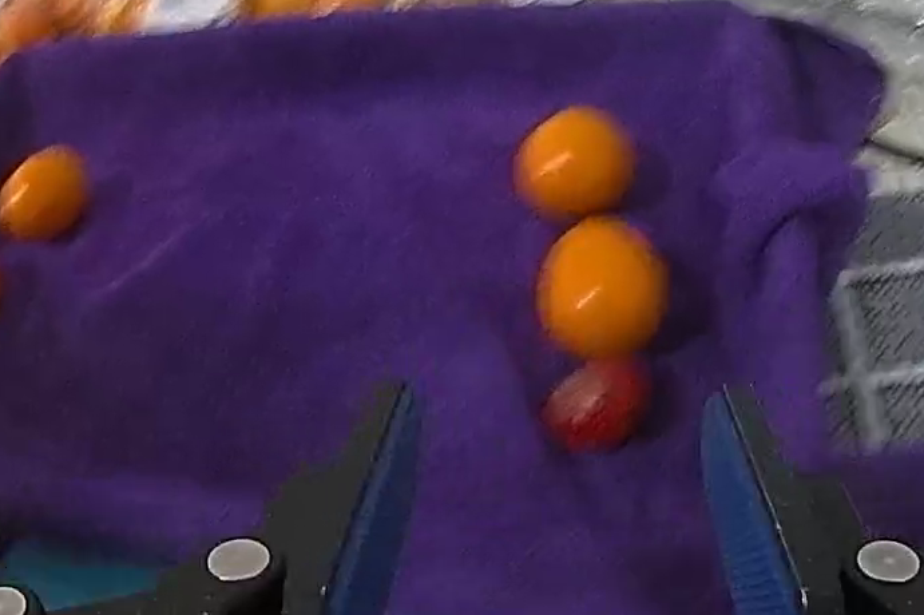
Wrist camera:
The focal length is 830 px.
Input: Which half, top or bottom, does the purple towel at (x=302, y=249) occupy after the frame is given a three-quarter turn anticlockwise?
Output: Top.
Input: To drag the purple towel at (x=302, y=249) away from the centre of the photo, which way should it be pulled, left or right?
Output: Left.
